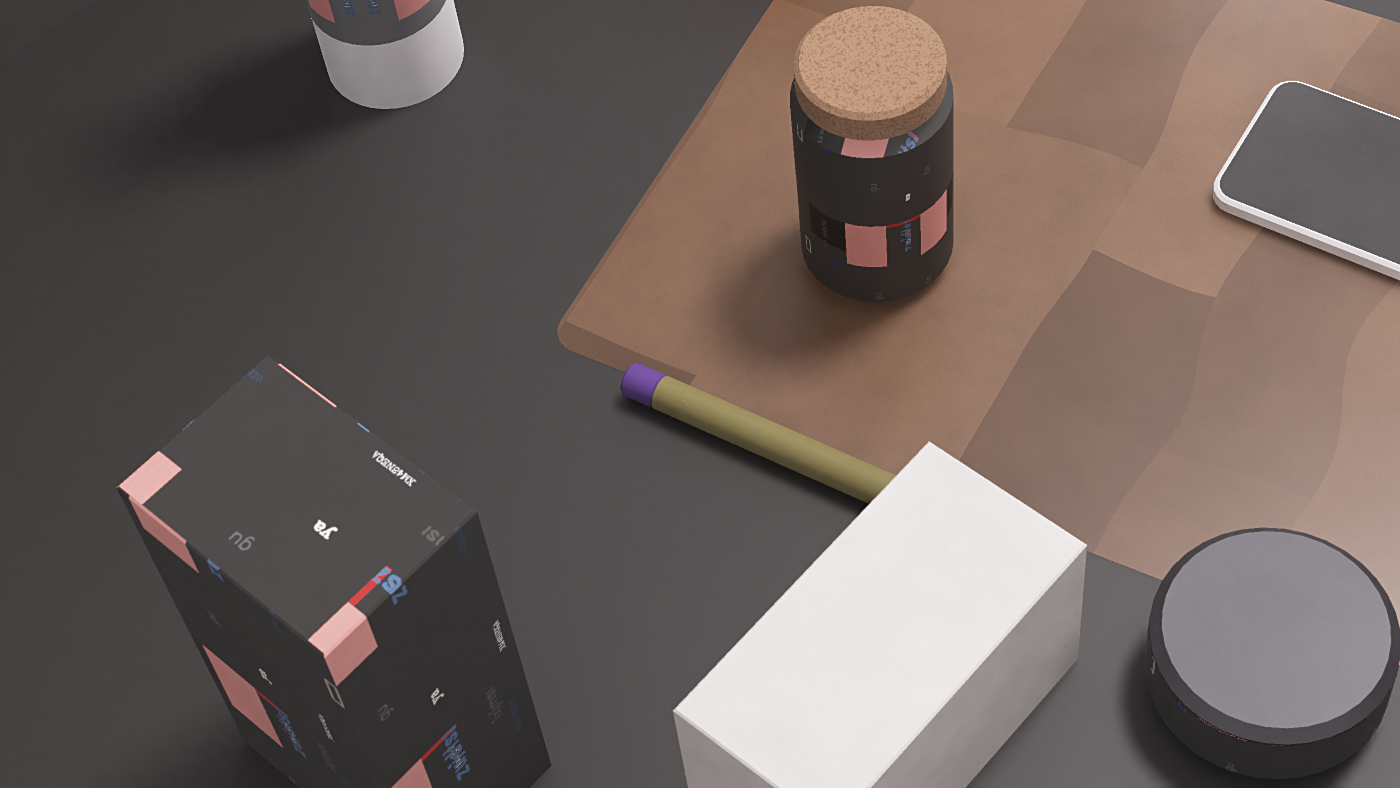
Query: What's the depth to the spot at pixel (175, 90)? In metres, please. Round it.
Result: 1.10
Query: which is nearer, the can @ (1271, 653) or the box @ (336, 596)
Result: box
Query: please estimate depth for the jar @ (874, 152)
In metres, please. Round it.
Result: 0.92
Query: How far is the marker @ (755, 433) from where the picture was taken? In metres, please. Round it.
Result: 0.96
